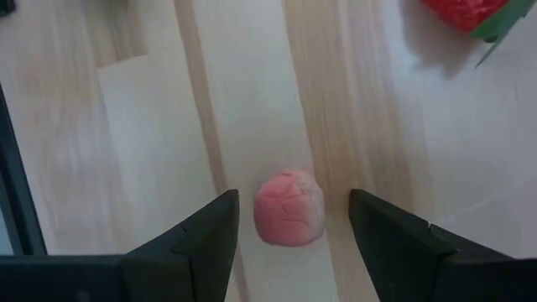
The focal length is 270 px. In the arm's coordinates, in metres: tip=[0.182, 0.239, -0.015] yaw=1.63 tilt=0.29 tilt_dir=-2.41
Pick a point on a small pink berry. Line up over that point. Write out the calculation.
Small pink berry: pixel (289, 208)
Spot straight below the gripper: (296, 199)
Error right in the image ~ -0.002 m
Error up in the image ~ 0.000 m
Image right, in the arm's axes = (cos(yaw), sin(yaw)) = (cos(1.63), sin(1.63)) = (-0.059, 0.998)
Image up, in the arm's axes = (-sin(yaw), cos(yaw)) = (-0.998, -0.059)
Move = error right * image right + error up * image up = -0.002 * (-0.059, 0.998) + 0.000 * (-0.998, -0.059) = (0.000, -0.002) m
Goal = tip + move = (0.182, 0.239) + (0.000, -0.002) = (0.182, 0.237) m
Length of the move = sqrt(0.000**2 + (-0.002)**2) = 0.002 m
Lined up before moving (within 0.02 m)? 0.002 < 0.02, so yes
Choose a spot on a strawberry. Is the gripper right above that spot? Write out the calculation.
Strawberry: pixel (466, 15)
Spot straight below the gripper: (296, 199)
Error right in the image ~ 0.051 m
Error up in the image ~ 0.063 m
Image right, in the arm's axes = (cos(yaw), sin(yaw)) = (cos(1.63), sin(1.63)) = (-0.059, 0.998)
Image up, in the arm's axes = (-sin(yaw), cos(yaw)) = (-0.998, -0.059)
Move = error right * image right + error up * image up = 0.051 * (-0.059, 0.998) + 0.063 * (-0.998, -0.059) = (-0.066, 0.047) m
Goal = tip + move = (0.182, 0.239) + (-0.066, 0.047) = (0.116, 0.286) m
Length of the move = sqrt((-0.066)**2 + 0.047**2) = 0.081 m
Lined up (within 0.02 m)? 0.081 >= 0.02, so no
